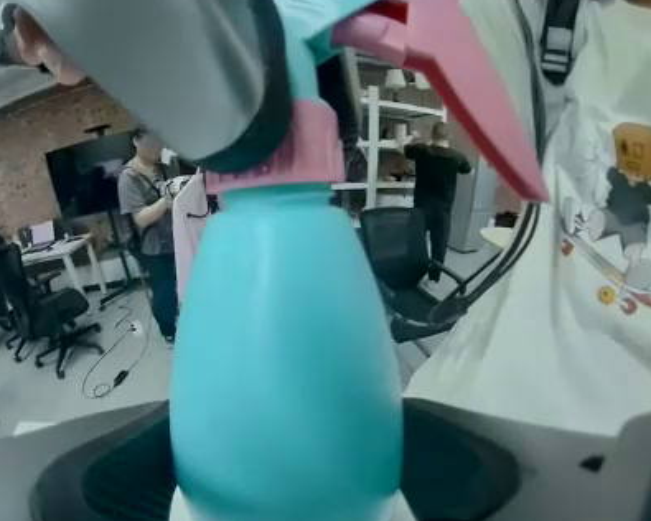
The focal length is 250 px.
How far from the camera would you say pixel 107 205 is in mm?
1984

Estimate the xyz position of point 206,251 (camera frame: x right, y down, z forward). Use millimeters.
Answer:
(-29, -3, 57)

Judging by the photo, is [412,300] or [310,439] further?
[412,300]

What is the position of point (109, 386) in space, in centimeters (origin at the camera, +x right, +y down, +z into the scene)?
(-152.1, 90.0, 123.6)

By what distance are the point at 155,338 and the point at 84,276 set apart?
1572 millimetres

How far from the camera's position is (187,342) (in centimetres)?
5.3

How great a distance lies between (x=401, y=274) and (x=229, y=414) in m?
1.779

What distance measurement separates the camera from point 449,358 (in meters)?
0.332

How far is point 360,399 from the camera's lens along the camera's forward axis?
0.055 m

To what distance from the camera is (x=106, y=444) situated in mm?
32

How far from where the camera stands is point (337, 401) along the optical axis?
0.168ft

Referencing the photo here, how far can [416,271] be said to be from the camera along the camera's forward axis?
1.789 m

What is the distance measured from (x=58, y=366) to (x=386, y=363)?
2.494 metres

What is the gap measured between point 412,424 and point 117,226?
304.9 cm

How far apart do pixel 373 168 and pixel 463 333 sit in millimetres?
2689

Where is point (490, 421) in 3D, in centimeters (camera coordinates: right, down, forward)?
(4.6, 4.2, 5.4)

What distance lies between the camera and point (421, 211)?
182.9cm

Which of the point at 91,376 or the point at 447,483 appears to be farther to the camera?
the point at 91,376

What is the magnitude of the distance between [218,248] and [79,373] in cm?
237.1

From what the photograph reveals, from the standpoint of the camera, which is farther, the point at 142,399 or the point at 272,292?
the point at 142,399

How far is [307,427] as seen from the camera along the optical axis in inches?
1.84
